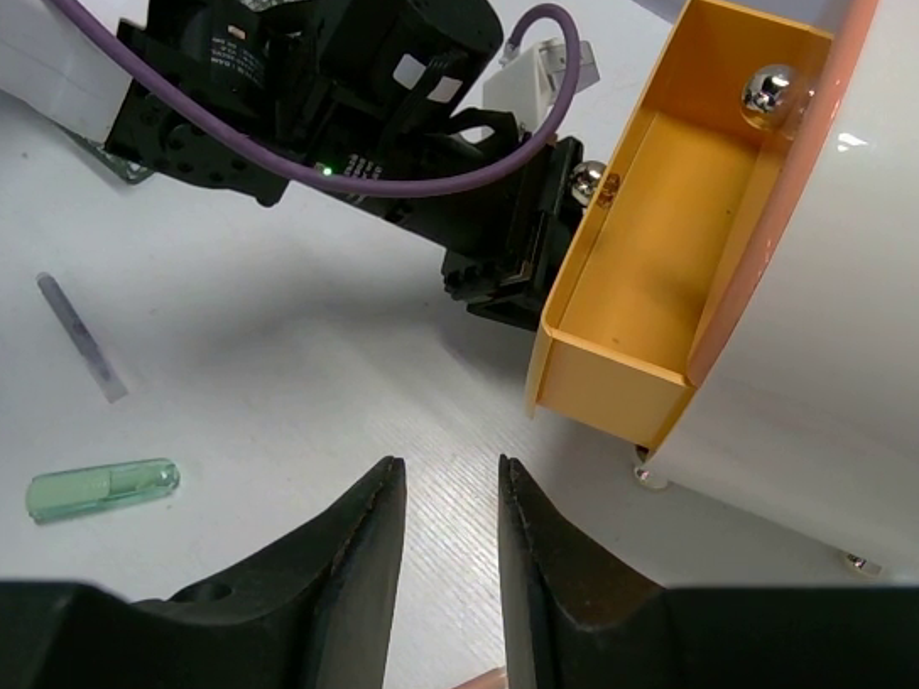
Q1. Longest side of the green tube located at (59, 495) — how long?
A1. 8.8 centimeters.

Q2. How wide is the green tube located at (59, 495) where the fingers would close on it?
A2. 2.5 centimeters.

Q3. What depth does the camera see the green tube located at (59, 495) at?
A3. 38.8 centimeters.

